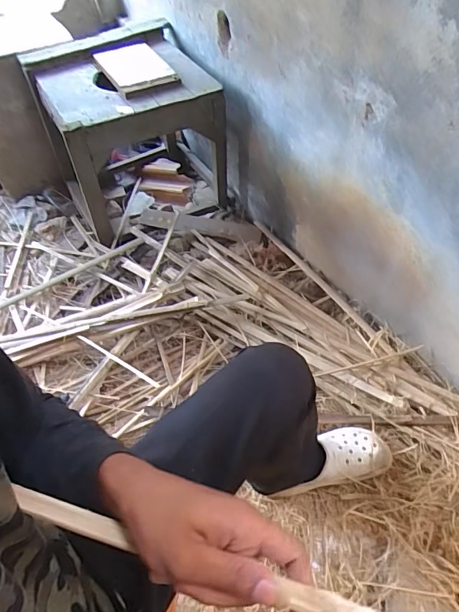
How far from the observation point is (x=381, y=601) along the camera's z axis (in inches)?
27.31

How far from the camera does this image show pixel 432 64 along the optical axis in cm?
66.9

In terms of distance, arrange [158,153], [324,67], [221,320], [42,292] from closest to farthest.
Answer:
[324,67] → [221,320] → [42,292] → [158,153]

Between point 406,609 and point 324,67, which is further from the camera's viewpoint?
point 324,67

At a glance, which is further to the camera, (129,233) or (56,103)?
(129,233)

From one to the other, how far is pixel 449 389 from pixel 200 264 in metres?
0.686

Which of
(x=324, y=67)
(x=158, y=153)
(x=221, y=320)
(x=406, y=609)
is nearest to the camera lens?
(x=406, y=609)

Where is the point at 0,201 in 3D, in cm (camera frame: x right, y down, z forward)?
(-80.3, -36.5, 153.7)

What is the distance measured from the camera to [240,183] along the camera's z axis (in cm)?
138.4

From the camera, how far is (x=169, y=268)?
1.225m

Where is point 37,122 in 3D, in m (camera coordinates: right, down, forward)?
(-0.553, -0.530, 1.267)

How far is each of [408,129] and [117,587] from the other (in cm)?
80.5

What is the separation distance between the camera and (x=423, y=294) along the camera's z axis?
2.990 feet

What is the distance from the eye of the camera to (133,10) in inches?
58.04

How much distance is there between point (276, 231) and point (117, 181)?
657 mm

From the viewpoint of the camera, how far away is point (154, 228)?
1.353 meters

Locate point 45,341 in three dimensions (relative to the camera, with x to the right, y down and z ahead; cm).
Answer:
(-44.1, 8.5, 105.1)

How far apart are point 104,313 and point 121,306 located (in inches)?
1.73

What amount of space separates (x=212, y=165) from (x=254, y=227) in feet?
1.000

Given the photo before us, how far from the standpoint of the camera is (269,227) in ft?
4.467

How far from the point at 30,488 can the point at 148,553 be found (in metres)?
0.134

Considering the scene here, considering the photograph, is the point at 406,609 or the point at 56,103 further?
the point at 56,103

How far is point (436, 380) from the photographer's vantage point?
0.942 metres
